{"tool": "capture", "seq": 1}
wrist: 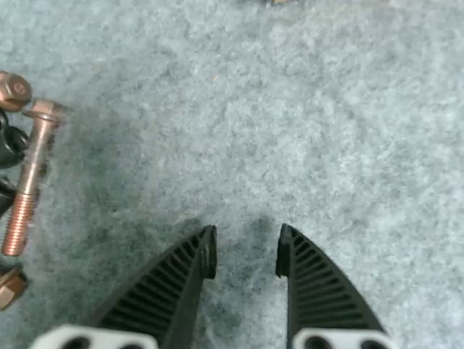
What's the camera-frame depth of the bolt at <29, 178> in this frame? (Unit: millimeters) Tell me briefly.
Looks like 152 mm.
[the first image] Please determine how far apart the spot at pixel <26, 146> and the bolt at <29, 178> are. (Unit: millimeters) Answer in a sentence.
They're about 16 mm apart.
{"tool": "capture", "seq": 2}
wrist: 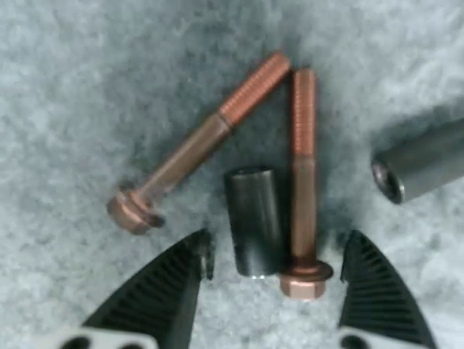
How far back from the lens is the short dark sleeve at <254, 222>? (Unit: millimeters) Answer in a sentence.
The depth is 108 mm.
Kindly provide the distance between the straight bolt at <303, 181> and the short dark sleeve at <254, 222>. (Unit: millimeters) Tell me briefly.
About 22 mm apart.
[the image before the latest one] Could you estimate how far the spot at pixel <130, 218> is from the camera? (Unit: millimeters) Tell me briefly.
145 mm, roughly.
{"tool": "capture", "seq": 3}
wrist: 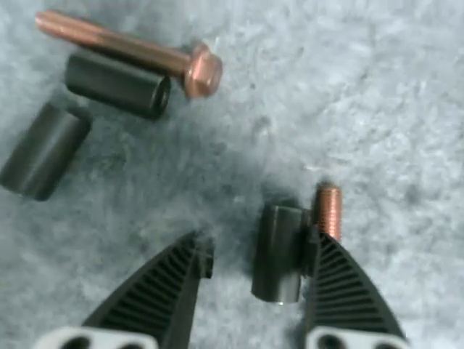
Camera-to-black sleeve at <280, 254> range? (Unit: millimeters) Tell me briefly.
Looks like 110 mm.
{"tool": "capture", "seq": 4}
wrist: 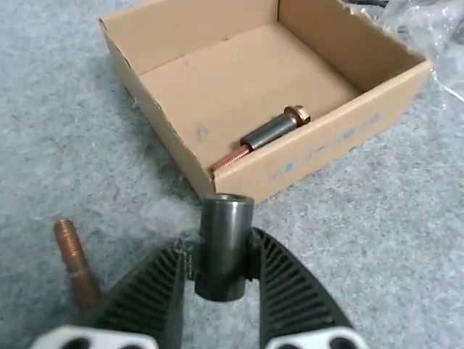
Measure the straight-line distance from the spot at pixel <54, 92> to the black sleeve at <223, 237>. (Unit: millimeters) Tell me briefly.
209 mm or so.
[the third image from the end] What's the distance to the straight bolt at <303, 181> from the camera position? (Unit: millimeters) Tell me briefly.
Estimated at 111 mm.
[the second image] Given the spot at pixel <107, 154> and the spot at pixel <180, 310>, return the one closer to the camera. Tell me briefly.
The spot at pixel <180, 310>, by the look of it.
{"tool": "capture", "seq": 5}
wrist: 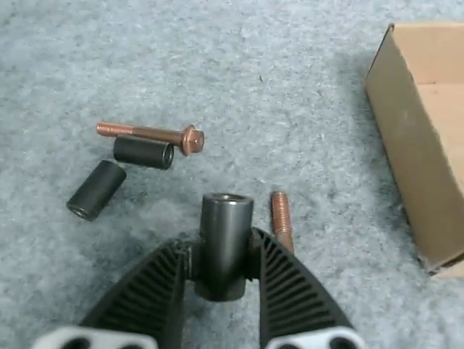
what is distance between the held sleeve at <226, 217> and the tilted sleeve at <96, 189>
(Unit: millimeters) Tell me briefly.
About 104 mm.
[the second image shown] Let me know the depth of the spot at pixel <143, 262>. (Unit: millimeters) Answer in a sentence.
The camera is 120 mm from the spot at pixel <143, 262>.
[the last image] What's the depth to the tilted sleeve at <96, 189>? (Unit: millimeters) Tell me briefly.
Depth: 189 mm.
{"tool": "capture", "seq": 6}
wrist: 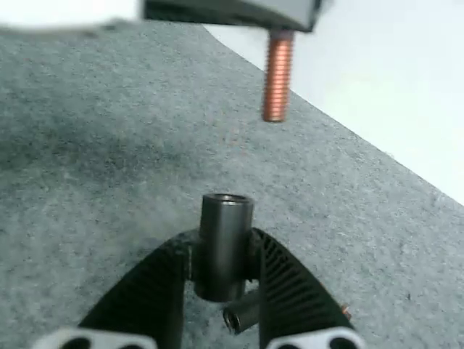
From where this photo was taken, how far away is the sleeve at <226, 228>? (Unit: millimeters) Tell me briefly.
119 mm or so.
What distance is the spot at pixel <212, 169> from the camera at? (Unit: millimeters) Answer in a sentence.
The camera is 334 mm from the spot at pixel <212, 169>.
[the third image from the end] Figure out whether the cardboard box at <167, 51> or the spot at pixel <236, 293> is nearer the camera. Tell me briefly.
the spot at pixel <236, 293>
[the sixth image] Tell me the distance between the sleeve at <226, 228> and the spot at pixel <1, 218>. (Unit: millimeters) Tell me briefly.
Estimated: 197 mm.
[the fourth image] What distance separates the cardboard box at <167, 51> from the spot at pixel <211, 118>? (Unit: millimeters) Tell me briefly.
Approximately 71 mm.
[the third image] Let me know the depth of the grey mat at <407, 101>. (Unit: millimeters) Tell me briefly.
134 mm, roughly.
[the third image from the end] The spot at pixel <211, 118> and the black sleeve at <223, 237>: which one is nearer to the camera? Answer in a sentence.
The black sleeve at <223, 237> is closest.
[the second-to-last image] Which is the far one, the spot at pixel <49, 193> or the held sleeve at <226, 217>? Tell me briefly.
Farther: the spot at pixel <49, 193>
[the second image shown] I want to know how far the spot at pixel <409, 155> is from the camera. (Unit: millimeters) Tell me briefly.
Around 107 mm.
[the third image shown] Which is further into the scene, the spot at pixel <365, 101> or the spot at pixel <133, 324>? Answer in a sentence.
I'd go with the spot at pixel <365, 101>.
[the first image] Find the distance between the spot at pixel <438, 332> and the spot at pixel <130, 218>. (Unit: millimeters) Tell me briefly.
~130 mm
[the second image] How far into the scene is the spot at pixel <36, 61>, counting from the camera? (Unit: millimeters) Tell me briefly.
110 mm, roughly.
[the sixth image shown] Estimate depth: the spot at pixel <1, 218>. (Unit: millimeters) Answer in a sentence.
Its depth is about 229 mm.
